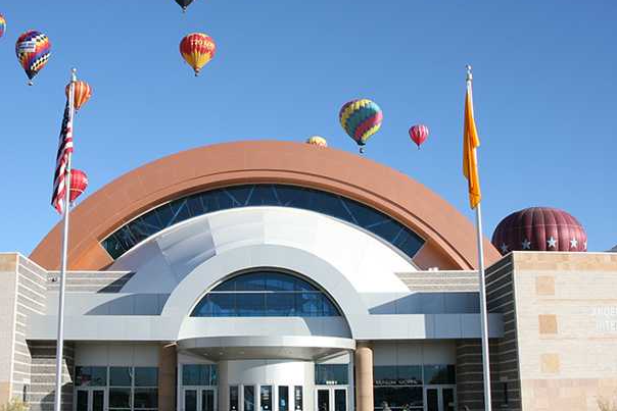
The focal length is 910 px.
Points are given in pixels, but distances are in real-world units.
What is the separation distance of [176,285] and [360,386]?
372 inches

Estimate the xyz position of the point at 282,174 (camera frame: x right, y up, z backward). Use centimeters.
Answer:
(-143, 168, -4959)

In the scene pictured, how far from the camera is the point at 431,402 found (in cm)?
4135

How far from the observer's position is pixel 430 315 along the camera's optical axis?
132 ft

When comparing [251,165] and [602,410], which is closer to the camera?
[602,410]

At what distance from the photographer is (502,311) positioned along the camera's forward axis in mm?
39614

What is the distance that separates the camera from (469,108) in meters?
20.7

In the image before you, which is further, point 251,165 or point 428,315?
point 251,165

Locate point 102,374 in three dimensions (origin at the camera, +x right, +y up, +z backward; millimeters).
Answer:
(-9437, -7761, -41612)

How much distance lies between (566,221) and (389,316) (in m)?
16.7

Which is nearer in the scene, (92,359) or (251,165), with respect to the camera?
(92,359)

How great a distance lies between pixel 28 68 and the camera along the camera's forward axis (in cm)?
4499

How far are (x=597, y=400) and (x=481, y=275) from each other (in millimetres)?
19716

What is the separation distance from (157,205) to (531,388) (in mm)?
22291

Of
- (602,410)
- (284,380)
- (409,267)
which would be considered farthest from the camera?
(409,267)

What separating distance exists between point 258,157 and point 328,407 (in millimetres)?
15766

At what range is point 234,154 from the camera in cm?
4974

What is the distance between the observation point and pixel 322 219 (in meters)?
46.3

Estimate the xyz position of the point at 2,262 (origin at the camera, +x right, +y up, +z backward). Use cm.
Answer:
(-1275, -239, -3745)

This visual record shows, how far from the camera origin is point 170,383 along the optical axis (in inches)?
1580

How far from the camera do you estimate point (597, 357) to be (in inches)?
1486

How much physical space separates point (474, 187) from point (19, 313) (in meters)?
24.0

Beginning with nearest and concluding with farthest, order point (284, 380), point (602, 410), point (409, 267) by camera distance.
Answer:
1. point (602, 410)
2. point (284, 380)
3. point (409, 267)
